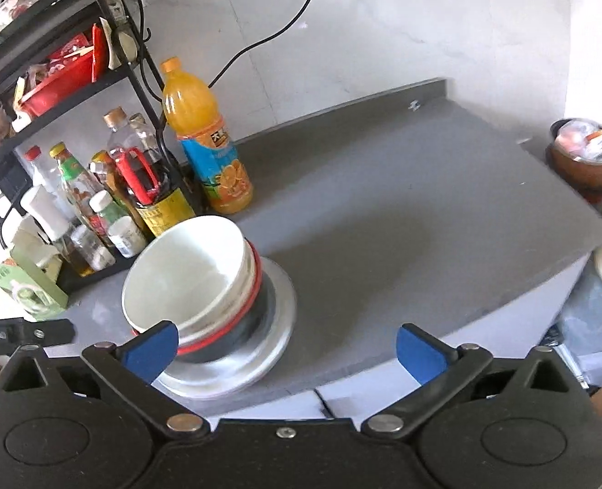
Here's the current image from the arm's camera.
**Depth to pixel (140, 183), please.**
roughly 47.0 cm

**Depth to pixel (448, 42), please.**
roughly 62.4 cm

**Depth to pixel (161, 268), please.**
roughly 37.9 cm

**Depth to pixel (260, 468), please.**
roughly 4.6 cm

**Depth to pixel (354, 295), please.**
roughly 41.4 cm

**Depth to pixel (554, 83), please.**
roughly 74.7 cm

